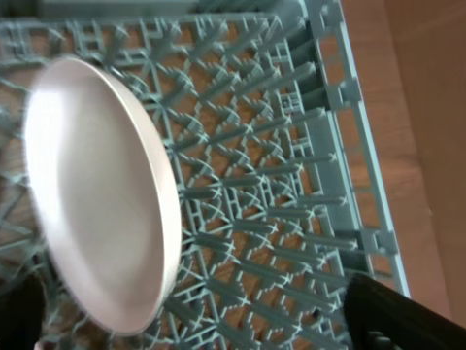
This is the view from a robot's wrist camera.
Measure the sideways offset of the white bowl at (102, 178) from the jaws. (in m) 0.065 m to the left.
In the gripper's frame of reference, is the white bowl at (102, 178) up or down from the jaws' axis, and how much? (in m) 0.024 m down.
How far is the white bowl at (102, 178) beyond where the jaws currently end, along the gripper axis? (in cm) 12.9 cm.
